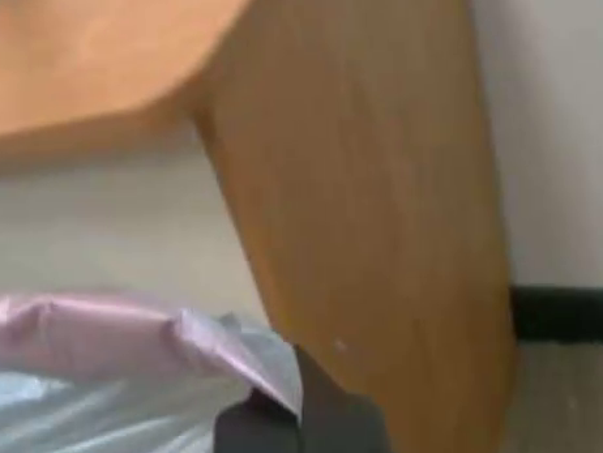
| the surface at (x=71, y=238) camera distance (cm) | 36.4 |
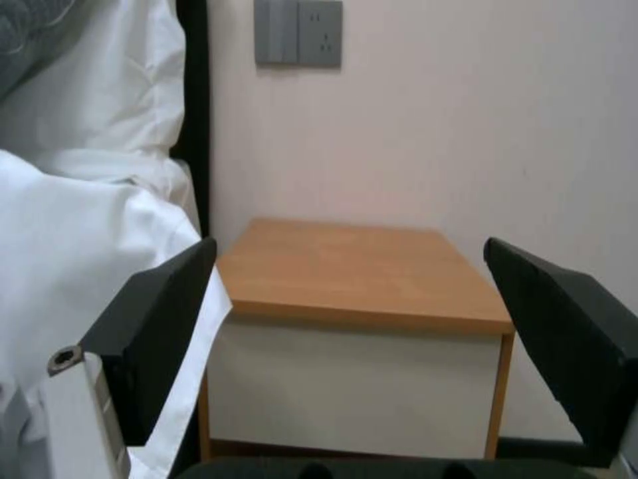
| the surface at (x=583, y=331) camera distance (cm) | 7.7 |
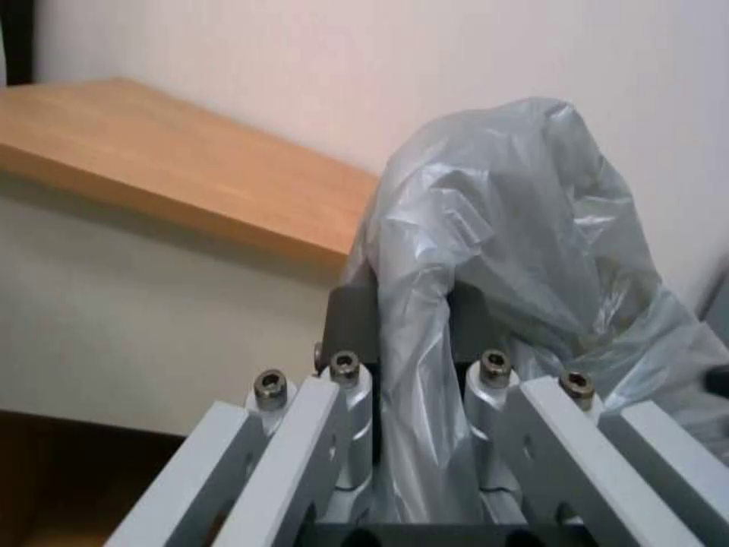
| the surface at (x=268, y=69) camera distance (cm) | 52.4 |
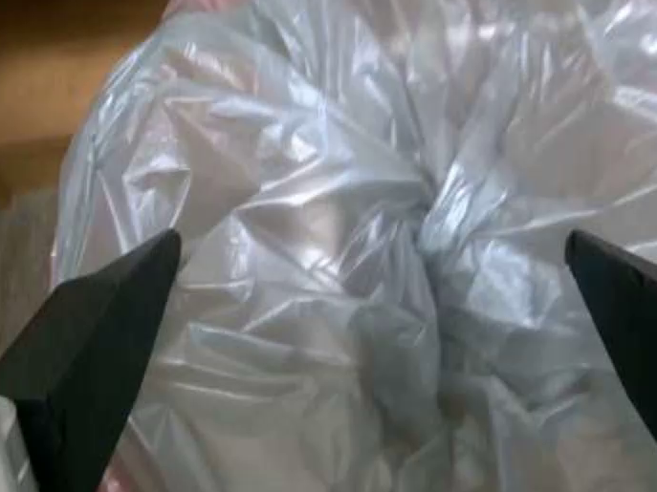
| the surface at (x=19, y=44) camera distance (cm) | 44.2 |
